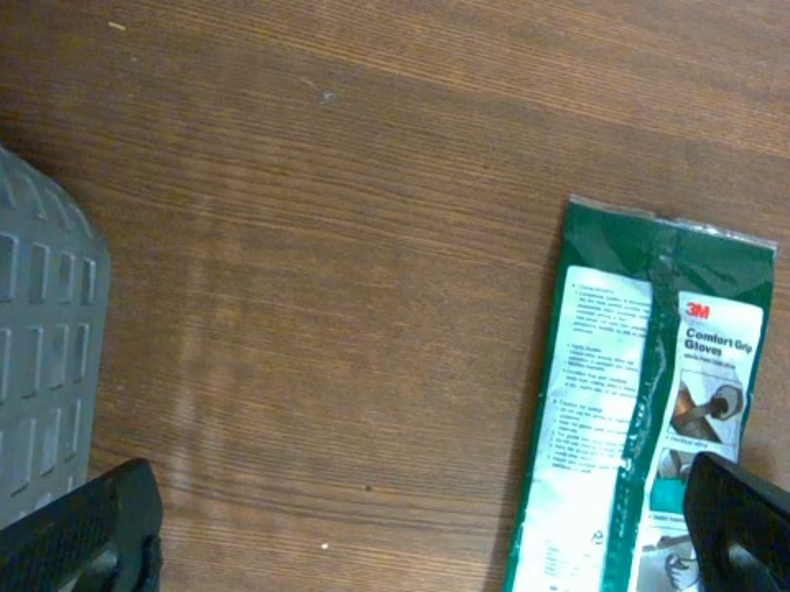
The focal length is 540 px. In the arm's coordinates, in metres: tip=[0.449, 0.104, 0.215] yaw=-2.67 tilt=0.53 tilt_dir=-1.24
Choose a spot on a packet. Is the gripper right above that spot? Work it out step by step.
Packet: pixel (664, 280)
Where the gripper would land: (391, 379)
Error right in the picture ≈ 0.165 m
Error up in the picture ≈ 0.062 m
Picture right, in the arm's axes = (cos(yaw), sin(yaw)) = (cos(-2.67), sin(-2.67)) = (-0.891, -0.454)
Picture up, in the arm's axes = (-sin(yaw), cos(yaw)) = (0.454, -0.891)
Move = error right · picture right + error up · picture up = 0.165 · (-0.891, -0.454) + 0.062 · (0.454, -0.891) = (-0.119, -0.130) m
Goal = tip + move = (0.449, 0.104) + (-0.119, -0.130) = (0.330, -0.026) m
Length of the move = √((-0.119)² + (-0.130)²) = 0.176 m
Lined up (within 0.02 m)? 0.176 ≥ 0.02, so no
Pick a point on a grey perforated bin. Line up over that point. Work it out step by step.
Grey perforated bin: pixel (2, 249)
Where the gripper would land: (391, 379)
Error right in the picture ≈ -0.150 m
Error up in the picture ≈ 0.056 m
Picture right, in the arm's axes = (cos(yaw), sin(yaw)) = (cos(-2.67), sin(-2.67)) = (-0.891, -0.454)
Picture up, in the arm's axes = (-sin(yaw), cos(yaw)) = (0.454, -0.891)
Move = error right · picture right + error up · picture up = -0.150 · (-0.891, -0.454) + 0.056 · (0.454, -0.891) = (0.159, 0.018) m
Goal = tip + move = (0.449, 0.104) + (0.159, 0.018) = (0.608, 0.122) m
Length of the move = √(0.159² + 0.018²) = 0.160 m
Already lined up (within 0.02 m)? 0.160 ≥ 0.02, so no
